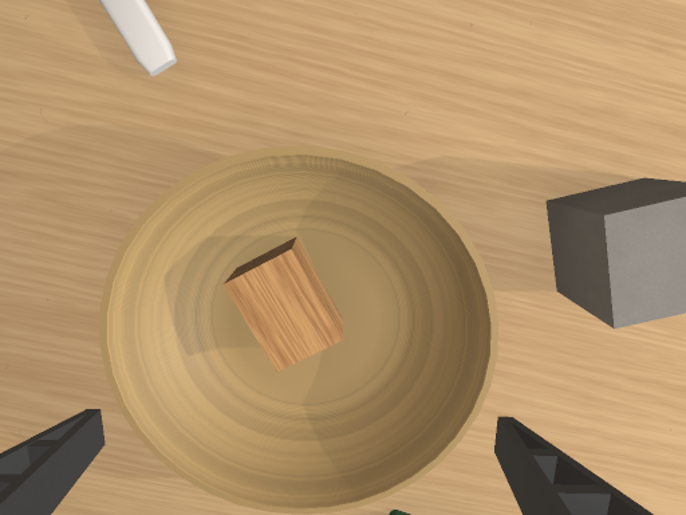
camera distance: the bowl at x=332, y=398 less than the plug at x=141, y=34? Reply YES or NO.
NO

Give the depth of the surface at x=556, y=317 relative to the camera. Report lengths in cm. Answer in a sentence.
The surface at x=556, y=317 has a depth from the camera of 20.9 centimeters.

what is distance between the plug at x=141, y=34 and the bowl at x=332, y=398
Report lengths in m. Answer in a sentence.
In the real scene, the plug at x=141, y=34 and the bowl at x=332, y=398 are separated by 0.178 meters, point to point.

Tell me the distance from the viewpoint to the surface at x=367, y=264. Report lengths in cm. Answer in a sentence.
Looking through the camera, the surface at x=367, y=264 is about 19.7 centimeters away.

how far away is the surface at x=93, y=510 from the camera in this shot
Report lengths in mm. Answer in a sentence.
The range from the camera to the surface at x=93, y=510 is 232 millimeters.

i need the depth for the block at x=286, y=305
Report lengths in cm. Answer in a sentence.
The distance from the camera to the block at x=286, y=305 is 17.5 centimeters.

